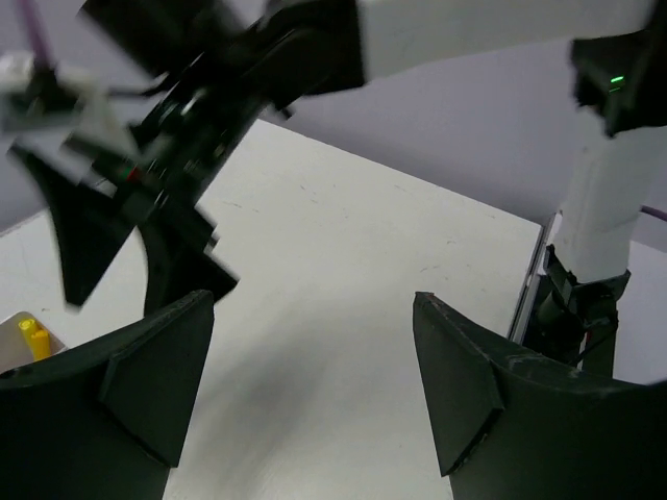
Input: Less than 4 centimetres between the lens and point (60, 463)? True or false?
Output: false
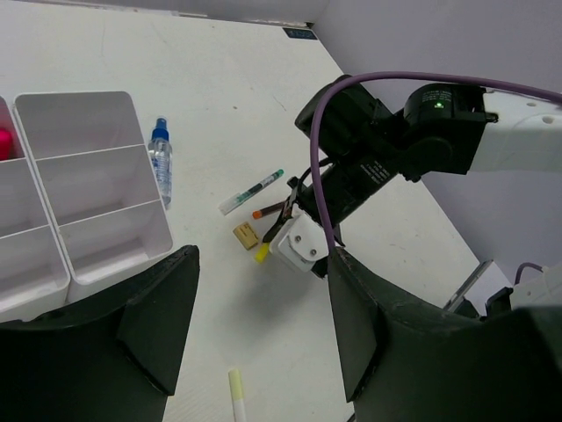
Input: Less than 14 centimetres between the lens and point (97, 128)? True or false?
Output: false
